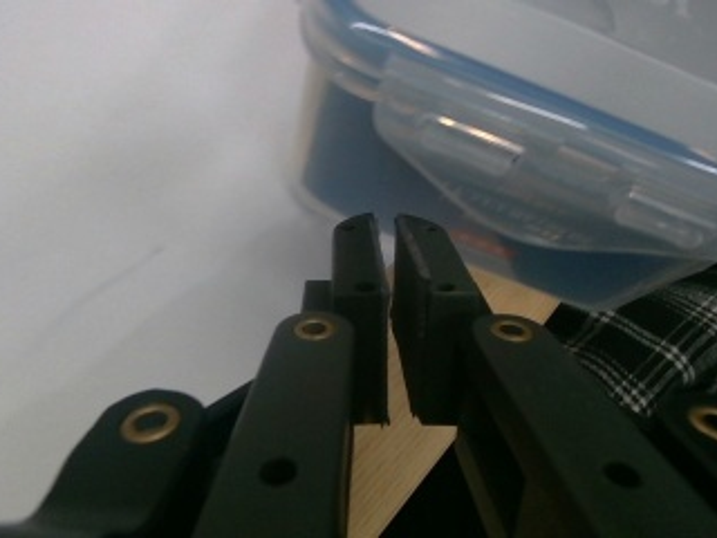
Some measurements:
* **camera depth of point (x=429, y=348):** 3.3 inches
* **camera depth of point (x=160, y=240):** 5.2 inches
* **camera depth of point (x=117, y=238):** 5.1 inches
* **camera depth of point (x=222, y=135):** 6.0 inches
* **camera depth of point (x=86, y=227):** 5.0 inches
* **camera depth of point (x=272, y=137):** 6.2 inches
